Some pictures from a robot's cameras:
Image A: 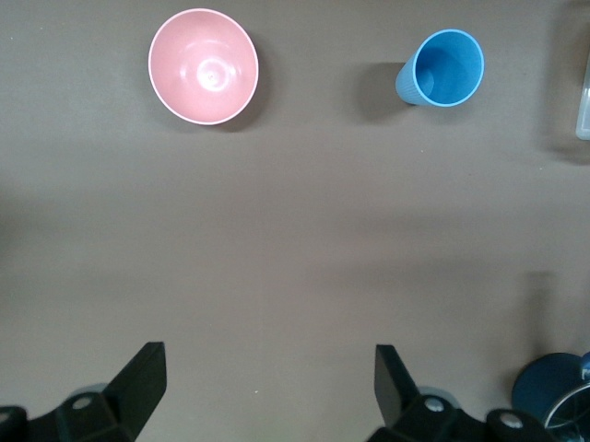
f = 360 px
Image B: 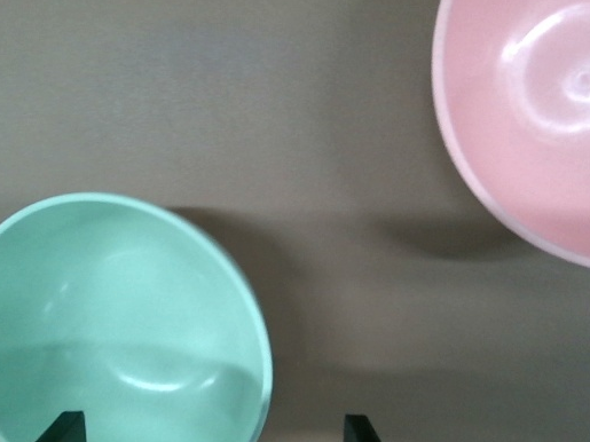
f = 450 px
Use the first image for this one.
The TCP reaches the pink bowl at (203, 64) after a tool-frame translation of eleven centimetres left, twenty-three centimetres up and thirty-four centimetres forward.
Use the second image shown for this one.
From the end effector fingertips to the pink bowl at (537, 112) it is seventeen centimetres.
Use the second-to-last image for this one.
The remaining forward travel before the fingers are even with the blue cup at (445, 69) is thirty-three centimetres.
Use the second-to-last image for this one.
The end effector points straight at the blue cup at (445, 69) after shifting twenty-one centimetres right and twenty-two centimetres up.
